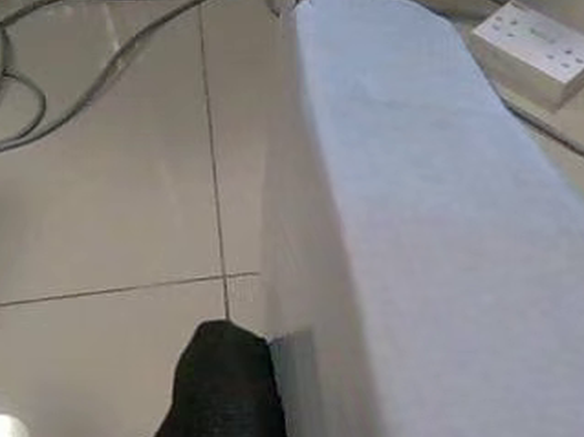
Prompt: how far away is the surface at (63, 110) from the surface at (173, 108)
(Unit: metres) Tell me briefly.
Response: Best guess: 0.141 m.

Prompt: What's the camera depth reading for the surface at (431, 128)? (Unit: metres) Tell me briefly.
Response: 0.076 m.

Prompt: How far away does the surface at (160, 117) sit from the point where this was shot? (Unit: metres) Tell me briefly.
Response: Maybe 0.913 m.

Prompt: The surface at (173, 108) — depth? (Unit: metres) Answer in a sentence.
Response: I'd estimate 0.919 m.

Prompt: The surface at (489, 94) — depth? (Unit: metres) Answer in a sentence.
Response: It's about 0.086 m away.

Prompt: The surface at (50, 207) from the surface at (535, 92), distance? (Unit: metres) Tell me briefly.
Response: approx 0.579 m

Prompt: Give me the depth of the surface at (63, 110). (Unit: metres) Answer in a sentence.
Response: It's about 0.924 m away.

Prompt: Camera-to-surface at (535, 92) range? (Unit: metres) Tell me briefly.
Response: Depth: 0.900 m.

